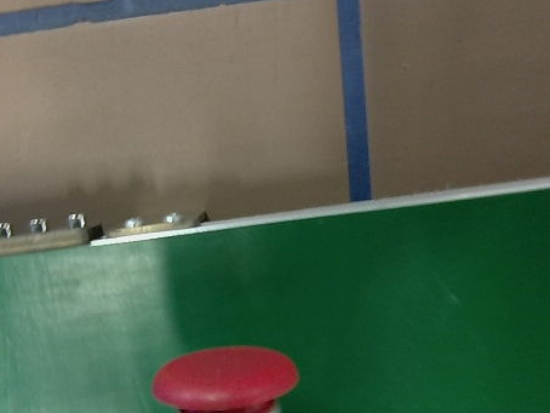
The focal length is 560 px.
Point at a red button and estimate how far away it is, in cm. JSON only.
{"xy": [230, 383], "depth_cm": 14.8}
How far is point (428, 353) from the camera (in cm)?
20.8
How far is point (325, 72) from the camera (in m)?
0.256
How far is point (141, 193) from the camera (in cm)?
27.0
